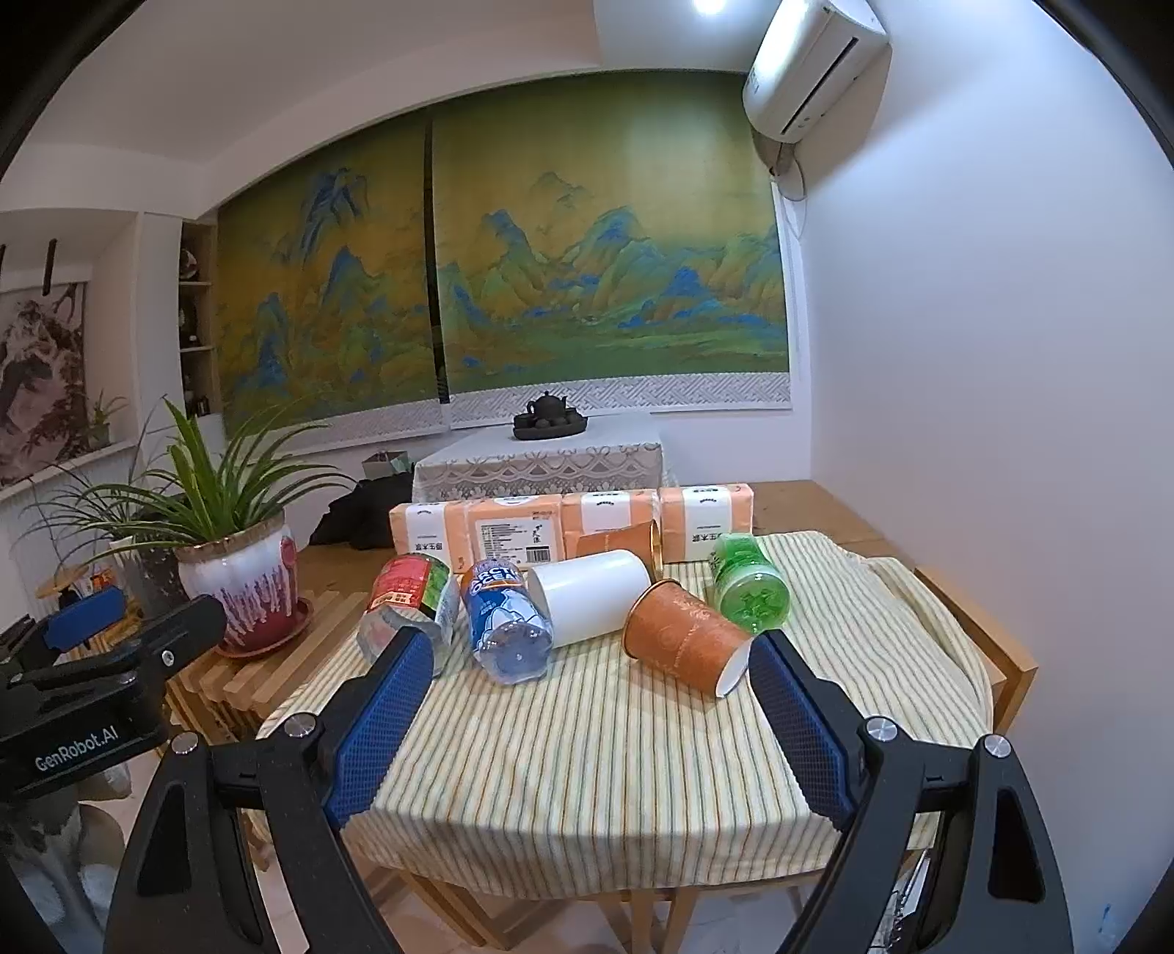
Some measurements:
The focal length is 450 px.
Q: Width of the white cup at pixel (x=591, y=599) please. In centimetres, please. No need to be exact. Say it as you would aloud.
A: Seven centimetres
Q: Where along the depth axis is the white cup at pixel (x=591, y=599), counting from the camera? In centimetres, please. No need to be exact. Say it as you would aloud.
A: Thirty-seven centimetres
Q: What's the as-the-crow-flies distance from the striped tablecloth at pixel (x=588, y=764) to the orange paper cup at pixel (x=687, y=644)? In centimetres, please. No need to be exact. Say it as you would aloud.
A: Eleven centimetres
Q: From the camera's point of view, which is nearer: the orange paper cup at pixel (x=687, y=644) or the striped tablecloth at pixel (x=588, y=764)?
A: The striped tablecloth
